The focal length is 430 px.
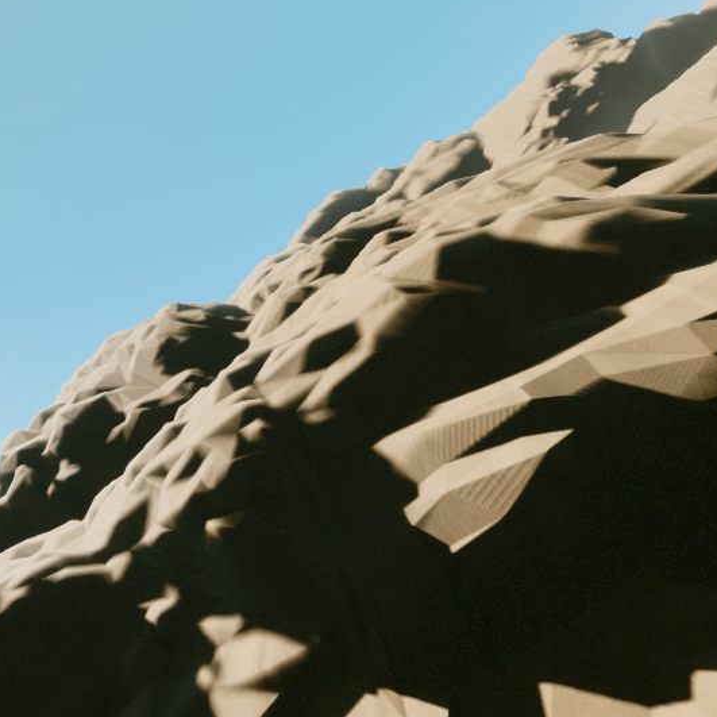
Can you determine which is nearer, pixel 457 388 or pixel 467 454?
pixel 467 454

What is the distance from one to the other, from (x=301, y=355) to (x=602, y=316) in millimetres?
4502

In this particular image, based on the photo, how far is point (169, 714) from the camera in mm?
6085

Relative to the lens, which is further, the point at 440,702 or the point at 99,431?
the point at 99,431

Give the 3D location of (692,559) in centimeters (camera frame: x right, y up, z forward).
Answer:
(338, -203, 471)

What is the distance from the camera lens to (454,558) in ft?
16.7

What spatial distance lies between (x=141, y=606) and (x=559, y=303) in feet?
27.1

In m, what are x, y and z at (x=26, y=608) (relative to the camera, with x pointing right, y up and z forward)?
(-5.43, -4.04, 7.10)

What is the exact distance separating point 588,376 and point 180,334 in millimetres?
15010

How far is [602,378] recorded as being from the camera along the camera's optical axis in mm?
4861

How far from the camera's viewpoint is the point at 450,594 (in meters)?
5.21

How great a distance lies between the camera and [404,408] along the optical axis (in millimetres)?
6518

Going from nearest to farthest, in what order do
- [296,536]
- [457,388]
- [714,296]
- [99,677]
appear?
[714,296], [457,388], [296,536], [99,677]

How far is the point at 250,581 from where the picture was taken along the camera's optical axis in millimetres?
6640

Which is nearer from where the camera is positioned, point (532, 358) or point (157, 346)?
point (532, 358)

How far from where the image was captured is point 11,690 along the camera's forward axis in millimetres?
6660

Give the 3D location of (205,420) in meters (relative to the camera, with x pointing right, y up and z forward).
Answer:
(-2.86, -1.13, 8.00)

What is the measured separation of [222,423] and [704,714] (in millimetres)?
6401

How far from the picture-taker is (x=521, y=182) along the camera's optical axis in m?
11.4

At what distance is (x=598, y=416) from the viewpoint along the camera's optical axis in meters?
4.65

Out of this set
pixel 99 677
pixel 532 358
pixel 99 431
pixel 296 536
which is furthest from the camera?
pixel 99 431

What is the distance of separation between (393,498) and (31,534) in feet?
40.2

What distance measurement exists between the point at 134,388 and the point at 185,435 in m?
7.83
